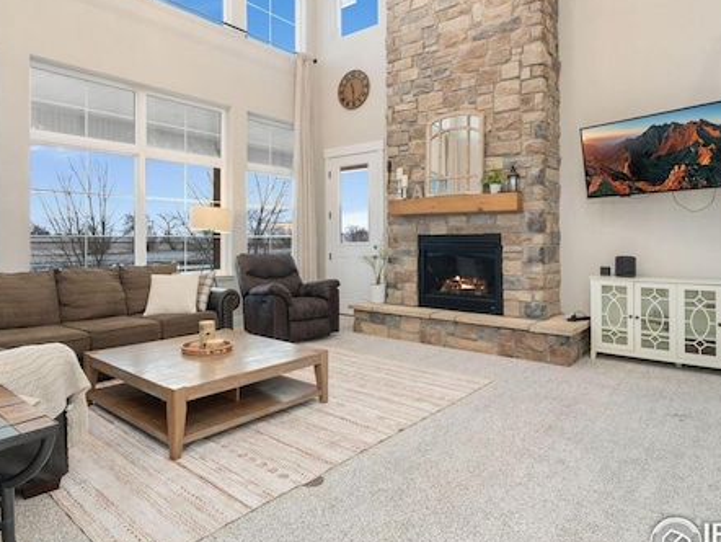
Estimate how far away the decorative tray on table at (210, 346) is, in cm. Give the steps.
Endpoints: (180, 350), (233, 345)
Actual span: about 31.9 cm
Span in the image = sqrt((233 - 180)^2 + (350 - 345)^2) = 53 px
Focal length: about 490 px
Depth = focal length * actual span / span in the image = 490 * 31.9 / 53 = 294.9 cm
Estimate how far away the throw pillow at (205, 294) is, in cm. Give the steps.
Endpoints: (208, 271), (202, 311)
Actual span: about 37.6 cm
Span in the image = sqrt((208 - 202)^2 + (311 - 271)^2) = 40 px
Depth = focal length * actual span / span in the image = 490 * 37.6 / 40 = 460.6 cm
